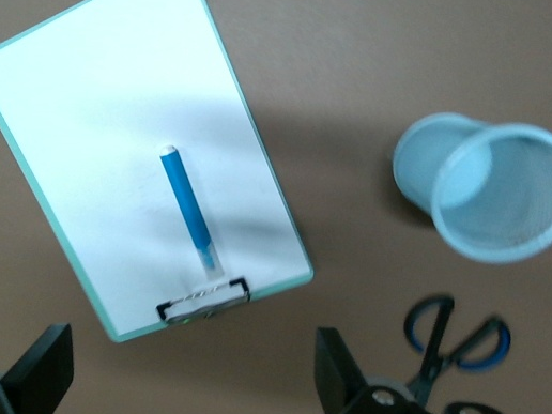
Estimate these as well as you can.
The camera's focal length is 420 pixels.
- To tow the scissors toward the nearer side edge of the picture, do you pull it right?
- Yes.
- Would a gripper entering from the right border of the photo reach the scissors sooner than one entering from the left border?
- Yes.
